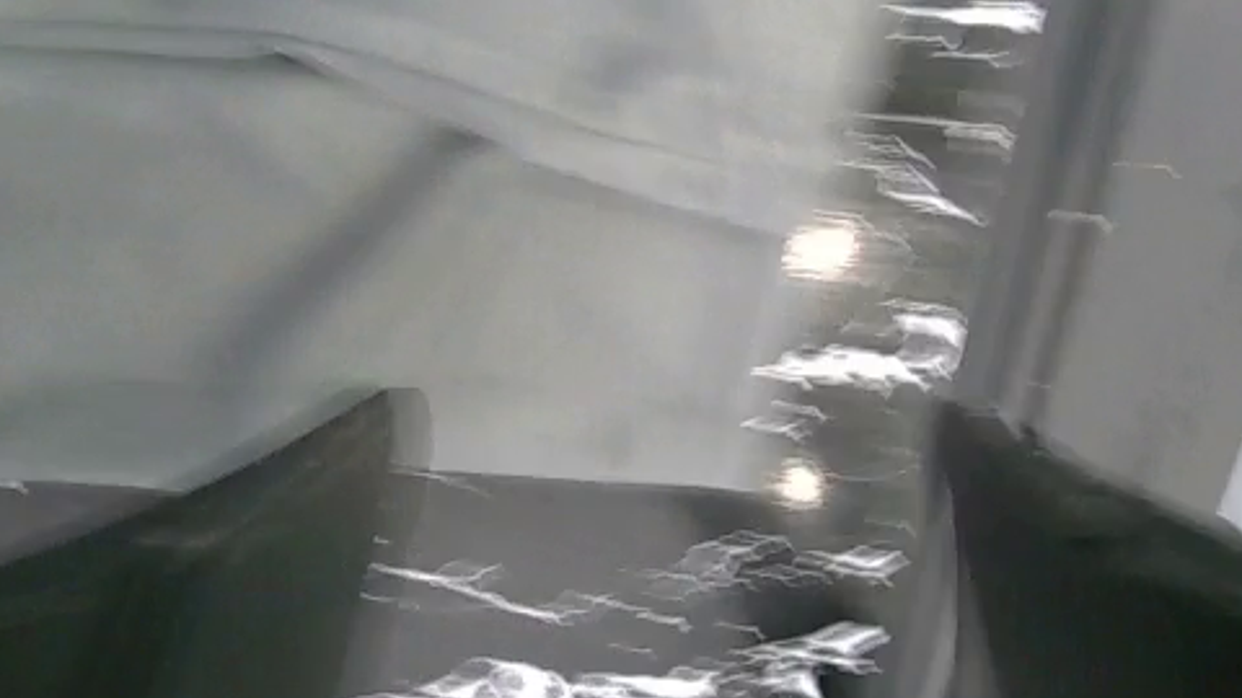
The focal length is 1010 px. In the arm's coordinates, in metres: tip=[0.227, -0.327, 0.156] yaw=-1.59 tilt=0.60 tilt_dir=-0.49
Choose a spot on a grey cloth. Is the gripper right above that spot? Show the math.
Grey cloth: at (329, 37)
Spot straight below the gripper: (517, 193)
Offset right in the image ≈ -0.046 m
Offset up in the image ≈ 0.044 m
Image right, in the arm's axes = (cos(yaw), sin(yaw)) = (cos(-1.59), sin(-1.59)) = (-0.019, -1.000)
Image up, in the arm's axes = (-sin(yaw), cos(yaw)) = (1.000, -0.019)
Move = offset right · image right + offset up · image up = -0.046 · (-0.019, -1.000) + 0.044 · (1.000, -0.019) = (0.045, 0.045) m
Target = tip + move = (0.227, -0.327) + (0.045, 0.045) = (0.272, -0.282) m
Distance to move = √(0.045² + 0.045²) = 0.064 m
Lined up (within 0.02 m)? 0.064 ≥ 0.02, so no
